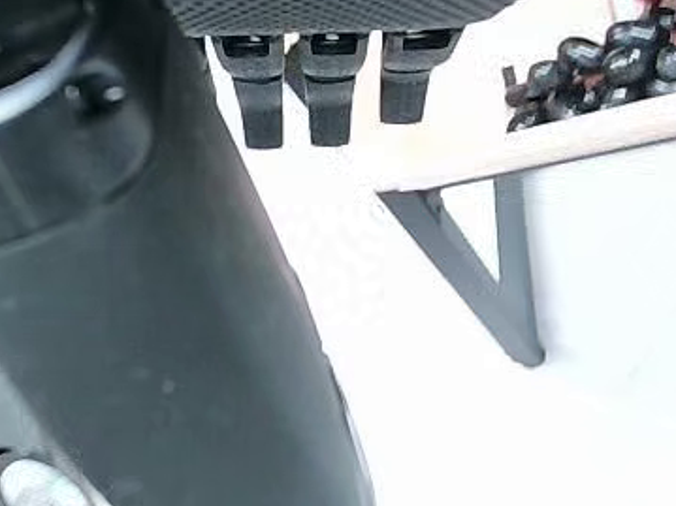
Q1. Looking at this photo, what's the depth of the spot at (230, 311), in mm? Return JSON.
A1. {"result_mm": 73}

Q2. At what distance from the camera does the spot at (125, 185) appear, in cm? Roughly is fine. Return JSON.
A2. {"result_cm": 6}

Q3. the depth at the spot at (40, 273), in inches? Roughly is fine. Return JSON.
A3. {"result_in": 2}

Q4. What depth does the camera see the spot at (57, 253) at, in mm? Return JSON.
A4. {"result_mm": 58}

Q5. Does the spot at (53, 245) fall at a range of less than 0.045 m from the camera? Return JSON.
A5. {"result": false}

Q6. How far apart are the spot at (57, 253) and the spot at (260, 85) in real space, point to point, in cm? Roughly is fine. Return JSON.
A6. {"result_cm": 10}

